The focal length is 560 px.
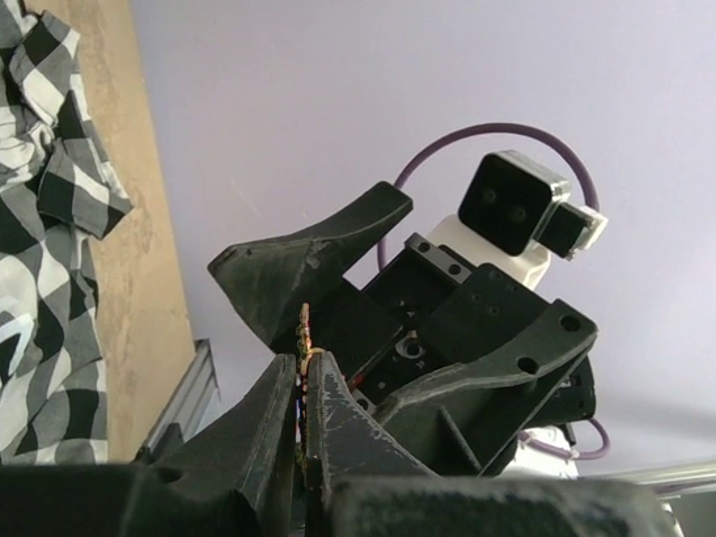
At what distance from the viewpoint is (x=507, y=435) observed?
0.757 ft

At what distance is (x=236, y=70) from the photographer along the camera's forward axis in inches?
27.88

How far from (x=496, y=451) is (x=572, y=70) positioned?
0.637 metres

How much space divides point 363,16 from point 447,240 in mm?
503

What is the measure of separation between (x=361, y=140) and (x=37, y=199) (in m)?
0.440

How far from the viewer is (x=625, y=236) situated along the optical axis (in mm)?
788

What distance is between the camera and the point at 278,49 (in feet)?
2.315

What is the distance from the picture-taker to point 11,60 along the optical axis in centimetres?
36.2

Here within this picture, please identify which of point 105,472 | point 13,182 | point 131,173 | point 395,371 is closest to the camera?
point 105,472

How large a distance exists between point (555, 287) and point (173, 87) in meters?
0.583

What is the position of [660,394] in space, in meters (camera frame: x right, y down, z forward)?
(0.451, 0.189, 0.857)

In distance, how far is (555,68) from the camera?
0.728 meters

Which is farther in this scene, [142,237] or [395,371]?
[142,237]

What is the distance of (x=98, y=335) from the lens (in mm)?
472

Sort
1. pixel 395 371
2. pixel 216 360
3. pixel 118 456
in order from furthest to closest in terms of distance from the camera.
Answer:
pixel 216 360, pixel 118 456, pixel 395 371

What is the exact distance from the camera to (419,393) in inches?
6.95

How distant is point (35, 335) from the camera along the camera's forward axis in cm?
33.7

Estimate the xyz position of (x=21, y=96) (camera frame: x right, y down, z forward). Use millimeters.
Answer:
(-236, -120, 380)

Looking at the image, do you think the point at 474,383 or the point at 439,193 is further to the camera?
the point at 439,193

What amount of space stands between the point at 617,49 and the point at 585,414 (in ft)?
1.899

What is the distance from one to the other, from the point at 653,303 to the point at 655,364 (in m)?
0.097

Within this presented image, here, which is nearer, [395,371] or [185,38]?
[395,371]

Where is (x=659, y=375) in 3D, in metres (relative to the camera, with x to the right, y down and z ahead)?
(0.445, 0.158, 0.848)
